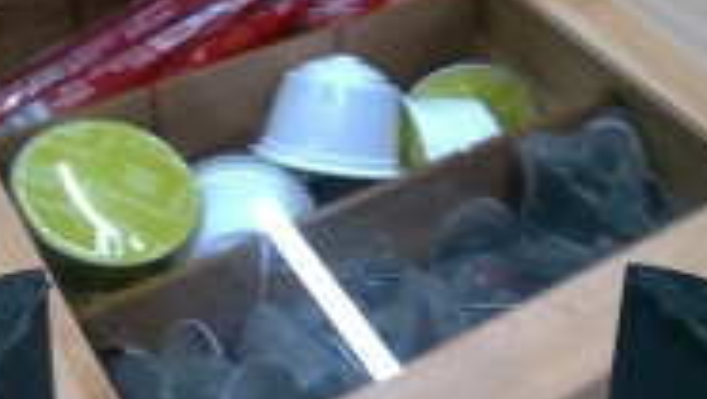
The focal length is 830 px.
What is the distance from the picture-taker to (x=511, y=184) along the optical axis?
0.27 meters

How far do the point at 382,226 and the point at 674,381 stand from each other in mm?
157

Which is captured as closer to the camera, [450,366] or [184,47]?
[450,366]

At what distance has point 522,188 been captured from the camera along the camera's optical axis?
26.9 cm

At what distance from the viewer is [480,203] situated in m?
0.26

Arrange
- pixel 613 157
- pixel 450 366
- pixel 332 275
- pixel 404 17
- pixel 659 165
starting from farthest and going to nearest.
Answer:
pixel 404 17 → pixel 659 165 → pixel 613 157 → pixel 332 275 → pixel 450 366

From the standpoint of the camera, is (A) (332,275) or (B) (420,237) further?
(B) (420,237)

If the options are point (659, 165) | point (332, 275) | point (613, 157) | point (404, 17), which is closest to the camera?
point (332, 275)

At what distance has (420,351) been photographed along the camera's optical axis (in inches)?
8.47

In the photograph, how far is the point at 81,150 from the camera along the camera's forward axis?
0.24 m

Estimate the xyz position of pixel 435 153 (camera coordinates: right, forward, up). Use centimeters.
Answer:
(2.5, 26.5, 1.4)

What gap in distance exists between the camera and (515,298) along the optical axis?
9.77 inches

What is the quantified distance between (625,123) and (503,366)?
0.12 metres

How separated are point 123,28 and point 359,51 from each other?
85 millimetres

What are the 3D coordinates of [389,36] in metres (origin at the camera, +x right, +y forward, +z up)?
(0.012, 0.303, 0.058)

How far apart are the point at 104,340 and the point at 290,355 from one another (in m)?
0.05

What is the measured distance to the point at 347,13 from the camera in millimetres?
317

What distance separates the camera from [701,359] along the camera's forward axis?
85mm

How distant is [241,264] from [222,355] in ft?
0.08

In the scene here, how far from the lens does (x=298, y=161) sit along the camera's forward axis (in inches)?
10.22

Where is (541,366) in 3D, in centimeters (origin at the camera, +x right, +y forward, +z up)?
(4.4, 19.9, -4.0)

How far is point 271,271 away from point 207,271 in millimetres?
20

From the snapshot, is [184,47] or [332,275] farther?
[184,47]
